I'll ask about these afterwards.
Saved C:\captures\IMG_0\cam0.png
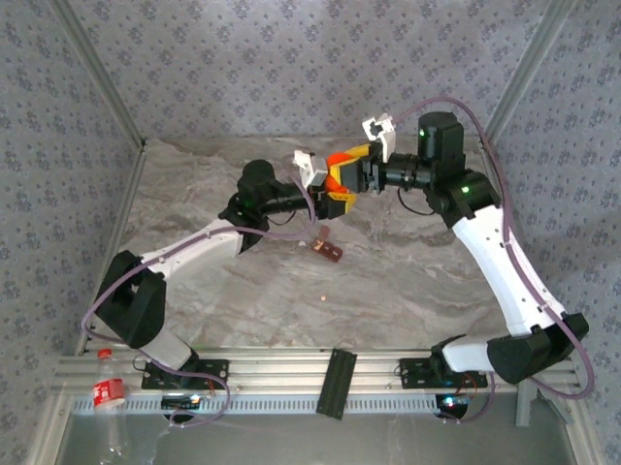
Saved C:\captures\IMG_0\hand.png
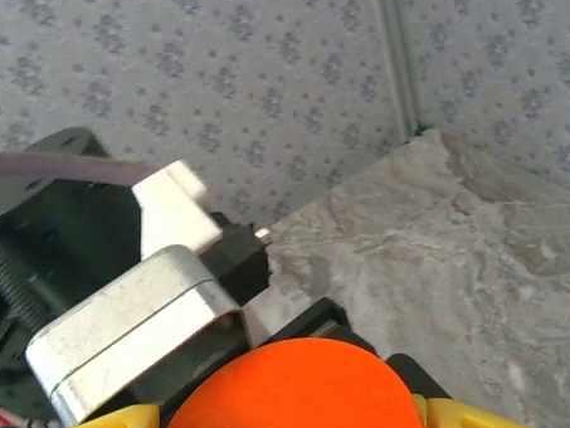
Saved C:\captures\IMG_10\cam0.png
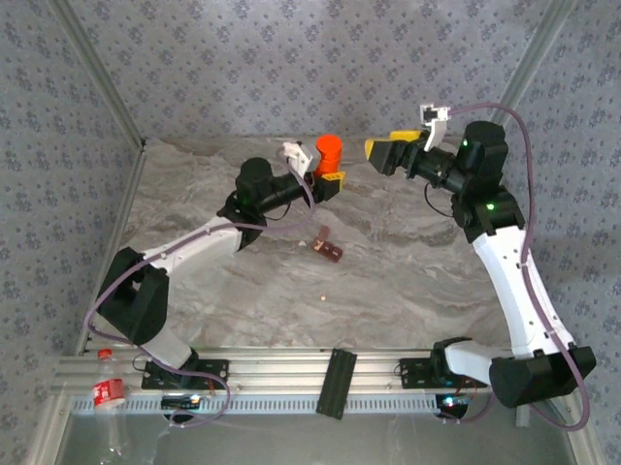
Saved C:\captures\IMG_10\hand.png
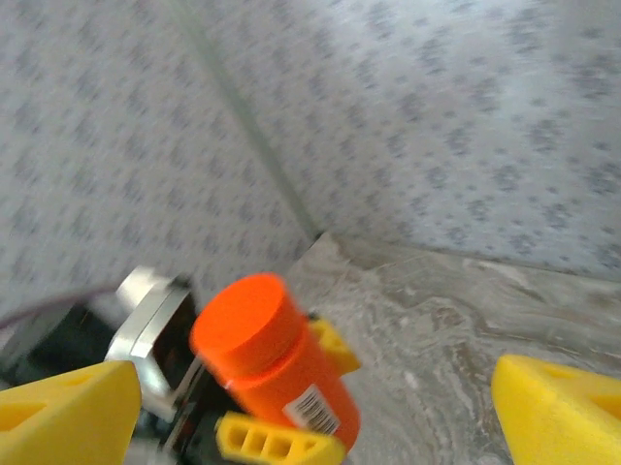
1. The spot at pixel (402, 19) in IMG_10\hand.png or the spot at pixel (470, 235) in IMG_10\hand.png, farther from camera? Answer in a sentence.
The spot at pixel (470, 235) in IMG_10\hand.png is farther.
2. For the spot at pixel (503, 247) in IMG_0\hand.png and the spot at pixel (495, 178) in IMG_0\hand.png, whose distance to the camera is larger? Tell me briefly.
The spot at pixel (495, 178) in IMG_0\hand.png, I'd say.
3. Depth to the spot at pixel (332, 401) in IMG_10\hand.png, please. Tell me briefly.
Approximately 19.6 centimeters.
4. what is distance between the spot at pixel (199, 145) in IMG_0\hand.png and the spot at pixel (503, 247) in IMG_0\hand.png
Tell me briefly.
Roughly 46.5 centimeters.
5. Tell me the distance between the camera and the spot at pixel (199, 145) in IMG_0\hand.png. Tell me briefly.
About 77.5 centimeters.
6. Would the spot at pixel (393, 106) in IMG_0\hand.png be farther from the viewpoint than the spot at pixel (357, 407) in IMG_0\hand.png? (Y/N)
Y
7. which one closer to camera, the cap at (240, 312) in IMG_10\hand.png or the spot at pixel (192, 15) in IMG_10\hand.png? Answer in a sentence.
That would be the cap at (240, 312) in IMG_10\hand.png.
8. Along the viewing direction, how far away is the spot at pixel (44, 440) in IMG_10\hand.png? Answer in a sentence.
That's 6.3 centimeters.
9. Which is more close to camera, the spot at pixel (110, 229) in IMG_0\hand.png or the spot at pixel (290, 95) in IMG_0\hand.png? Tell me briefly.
Looks like the spot at pixel (110, 229) in IMG_0\hand.png.
